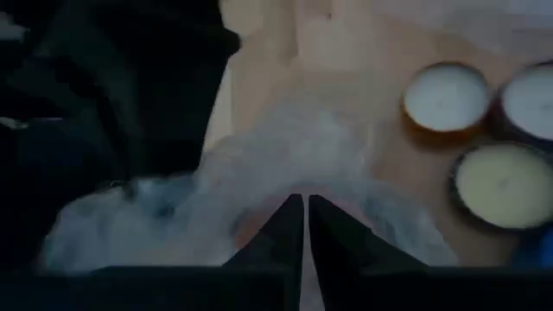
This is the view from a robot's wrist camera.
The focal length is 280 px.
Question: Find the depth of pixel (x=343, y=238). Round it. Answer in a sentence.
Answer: From where the picture was taken, pixel (x=343, y=238) is about 0.07 meters away.

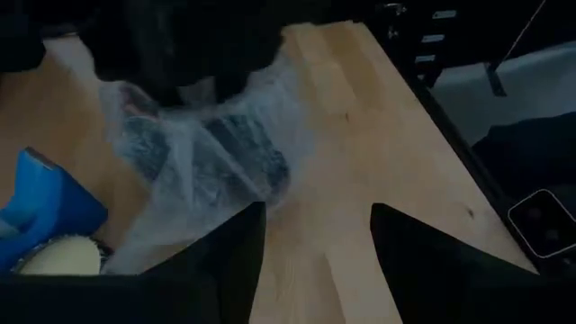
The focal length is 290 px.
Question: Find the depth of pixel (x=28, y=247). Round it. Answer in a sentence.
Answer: From where the picture was taken, pixel (x=28, y=247) is about 0.20 meters away.

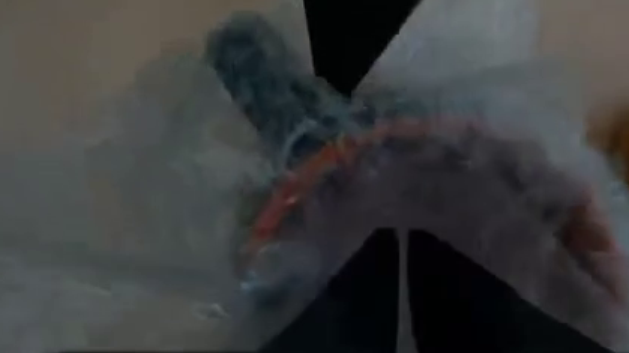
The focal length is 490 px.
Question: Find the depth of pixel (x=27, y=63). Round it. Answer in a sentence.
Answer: From where the picture was taken, pixel (x=27, y=63) is about 0.21 meters away.

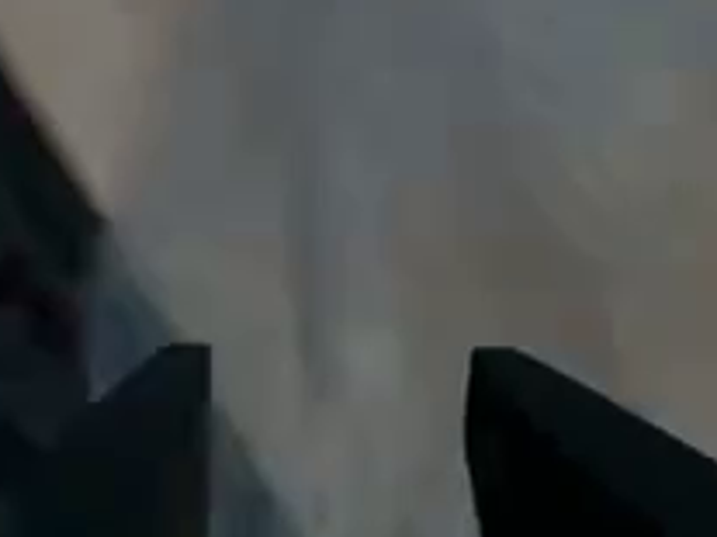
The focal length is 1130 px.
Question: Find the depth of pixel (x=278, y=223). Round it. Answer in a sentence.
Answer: From where the picture was taken, pixel (x=278, y=223) is about 0.24 meters away.

